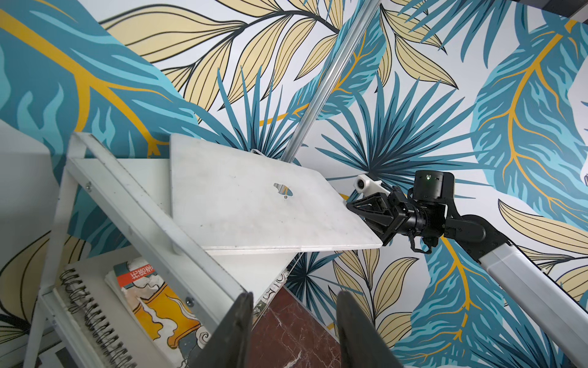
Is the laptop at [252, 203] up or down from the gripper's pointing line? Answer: To aim directly at the laptop at [252, 203], the end effector must shift, in its own frame, down.
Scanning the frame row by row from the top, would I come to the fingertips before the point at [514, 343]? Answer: Yes.
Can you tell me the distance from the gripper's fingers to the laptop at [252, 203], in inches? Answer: approx 6.6 in
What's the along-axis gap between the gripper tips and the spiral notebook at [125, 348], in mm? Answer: 56 mm or so.
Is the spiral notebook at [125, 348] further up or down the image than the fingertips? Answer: In the image, the spiral notebook at [125, 348] appears further down.
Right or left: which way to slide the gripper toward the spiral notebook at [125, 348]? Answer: Left, that's it.
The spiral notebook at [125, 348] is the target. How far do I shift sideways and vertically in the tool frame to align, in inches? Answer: It's 6.9 in to the left and 6.0 in down in the gripper's frame.
